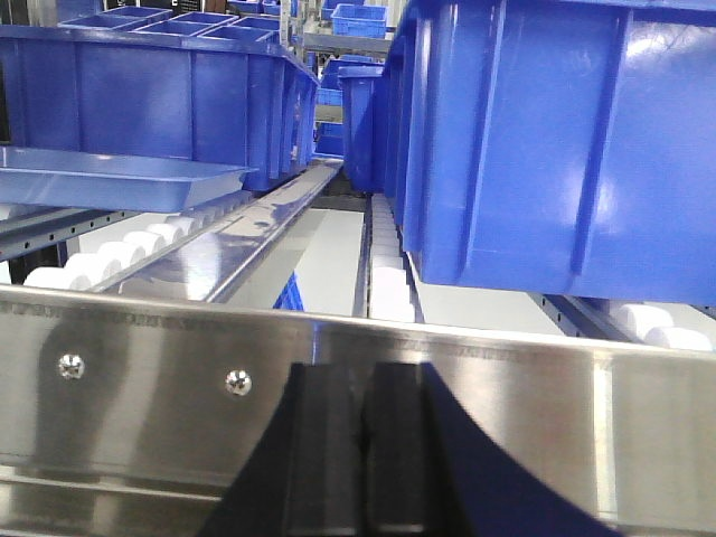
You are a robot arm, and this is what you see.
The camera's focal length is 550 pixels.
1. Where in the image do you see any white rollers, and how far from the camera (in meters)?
column 122, row 252, 0.336m
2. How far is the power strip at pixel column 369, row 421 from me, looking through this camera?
Not in frame.
